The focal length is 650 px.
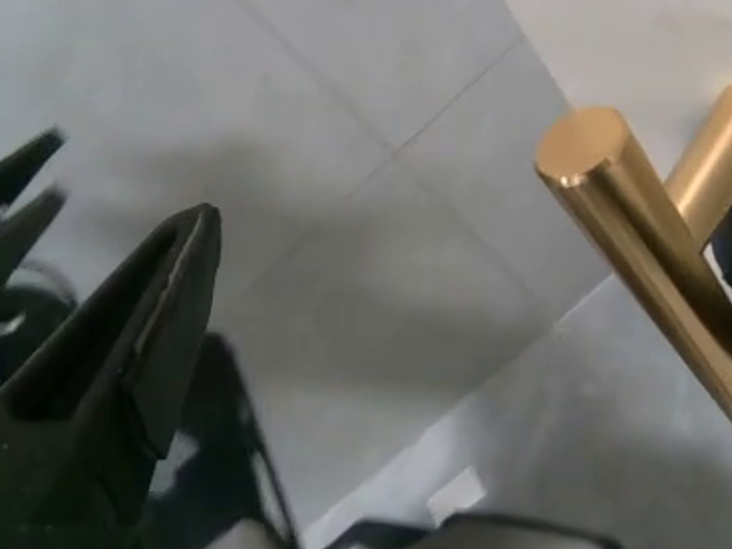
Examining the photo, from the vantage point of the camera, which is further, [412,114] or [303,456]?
[303,456]

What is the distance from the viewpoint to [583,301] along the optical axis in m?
0.88

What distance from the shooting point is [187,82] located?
561 mm

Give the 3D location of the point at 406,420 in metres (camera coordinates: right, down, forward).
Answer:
(0.060, 0.206, 0.938)

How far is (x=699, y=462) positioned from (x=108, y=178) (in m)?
0.68

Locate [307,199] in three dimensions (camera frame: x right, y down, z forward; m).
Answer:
(-0.058, -0.076, 0.668)

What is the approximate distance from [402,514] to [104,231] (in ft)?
1.85

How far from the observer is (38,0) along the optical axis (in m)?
0.50

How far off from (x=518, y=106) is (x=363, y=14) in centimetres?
19.4

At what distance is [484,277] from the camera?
0.80m

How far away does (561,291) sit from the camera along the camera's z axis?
856 millimetres

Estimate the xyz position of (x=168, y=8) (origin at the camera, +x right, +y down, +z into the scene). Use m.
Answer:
(-0.155, -0.210, 0.518)

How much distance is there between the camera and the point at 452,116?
25.34 inches

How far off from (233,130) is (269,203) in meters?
0.09

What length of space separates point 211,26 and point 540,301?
1.753 ft

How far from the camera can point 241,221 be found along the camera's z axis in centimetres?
67.0

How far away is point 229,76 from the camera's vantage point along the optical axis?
566 mm

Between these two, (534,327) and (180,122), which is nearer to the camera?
(180,122)

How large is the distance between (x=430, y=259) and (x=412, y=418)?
28.5cm

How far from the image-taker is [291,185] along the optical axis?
65.3 cm

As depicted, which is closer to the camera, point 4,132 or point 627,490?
point 4,132
